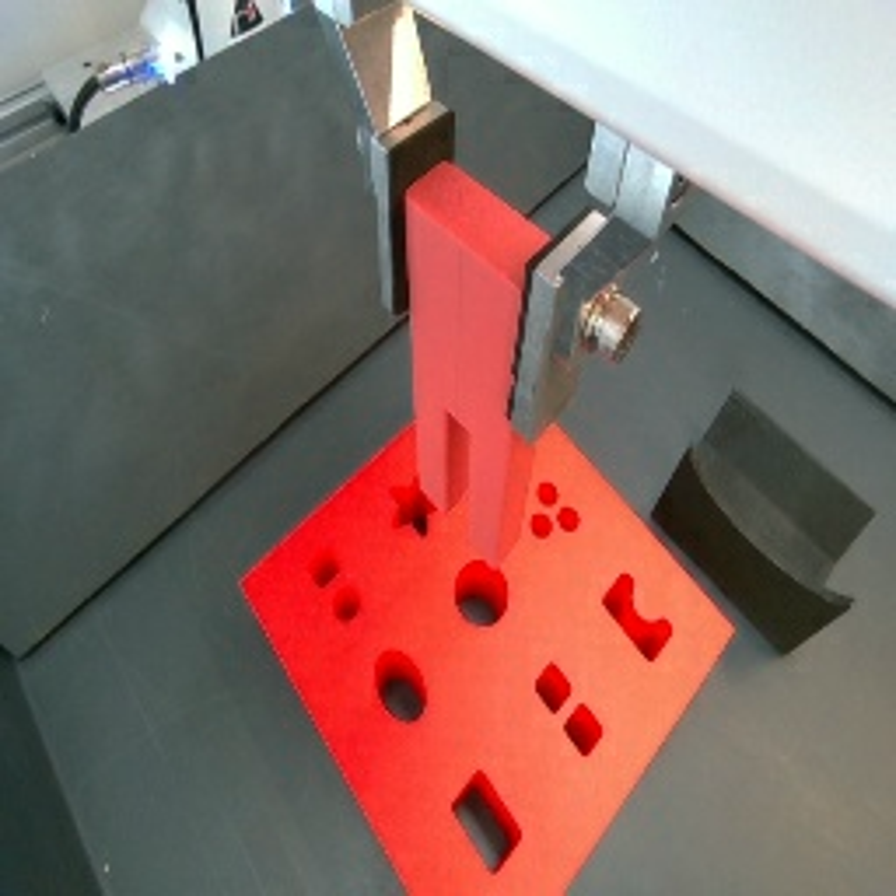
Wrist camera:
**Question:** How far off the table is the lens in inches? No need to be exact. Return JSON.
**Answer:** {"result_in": 15}

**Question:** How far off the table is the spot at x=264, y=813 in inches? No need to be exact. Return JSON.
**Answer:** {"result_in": 0}

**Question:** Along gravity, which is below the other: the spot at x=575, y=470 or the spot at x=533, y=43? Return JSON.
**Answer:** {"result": "spot at x=575, y=470"}

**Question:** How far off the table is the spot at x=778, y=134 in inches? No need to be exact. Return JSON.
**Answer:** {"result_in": 14}

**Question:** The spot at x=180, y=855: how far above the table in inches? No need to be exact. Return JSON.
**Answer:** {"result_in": 0}

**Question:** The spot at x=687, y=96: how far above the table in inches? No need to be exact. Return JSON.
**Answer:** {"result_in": 14}

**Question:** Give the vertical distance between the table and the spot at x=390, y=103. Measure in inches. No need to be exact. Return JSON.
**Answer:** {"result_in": 12}

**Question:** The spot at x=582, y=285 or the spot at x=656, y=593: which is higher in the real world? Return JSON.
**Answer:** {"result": "spot at x=582, y=285"}

